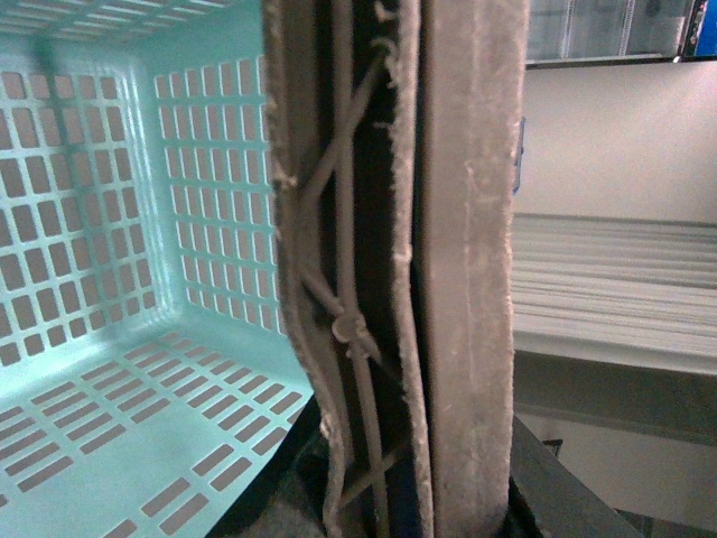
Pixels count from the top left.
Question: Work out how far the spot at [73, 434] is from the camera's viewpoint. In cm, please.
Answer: 27.0 centimetres

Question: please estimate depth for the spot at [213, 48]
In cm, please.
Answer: 27.5 centimetres

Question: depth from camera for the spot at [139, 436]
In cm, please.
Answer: 27.2 centimetres

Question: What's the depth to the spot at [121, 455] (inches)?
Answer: 10.2 inches

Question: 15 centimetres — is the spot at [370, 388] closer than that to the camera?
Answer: yes

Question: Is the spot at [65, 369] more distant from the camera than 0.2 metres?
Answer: yes

